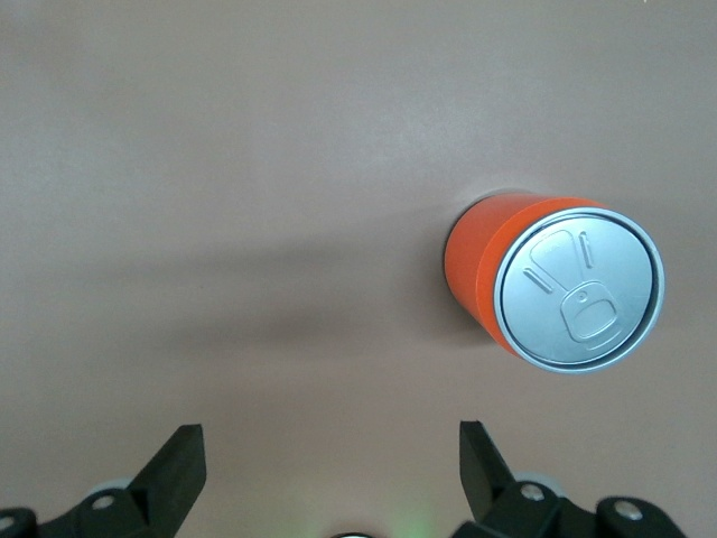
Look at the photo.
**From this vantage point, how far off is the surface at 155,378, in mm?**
645 mm.

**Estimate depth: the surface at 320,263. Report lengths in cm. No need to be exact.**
61 cm.

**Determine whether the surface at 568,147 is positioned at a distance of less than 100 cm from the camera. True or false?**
True.

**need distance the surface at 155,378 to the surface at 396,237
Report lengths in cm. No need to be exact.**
42 cm.

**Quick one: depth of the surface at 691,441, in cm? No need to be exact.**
66 cm.

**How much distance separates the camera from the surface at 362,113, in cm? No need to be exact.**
57 cm.

